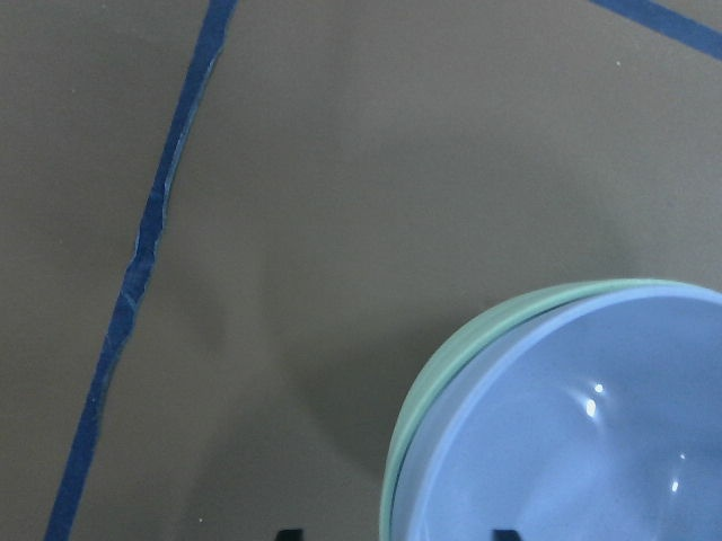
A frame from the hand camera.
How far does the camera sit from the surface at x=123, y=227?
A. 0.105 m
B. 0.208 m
B
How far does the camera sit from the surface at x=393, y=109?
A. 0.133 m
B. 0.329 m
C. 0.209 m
C
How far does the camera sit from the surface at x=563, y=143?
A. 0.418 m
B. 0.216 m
B
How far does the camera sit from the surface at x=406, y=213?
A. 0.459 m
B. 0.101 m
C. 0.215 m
C
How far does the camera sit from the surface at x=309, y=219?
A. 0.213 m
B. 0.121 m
A
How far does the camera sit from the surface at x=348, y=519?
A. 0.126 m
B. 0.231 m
B
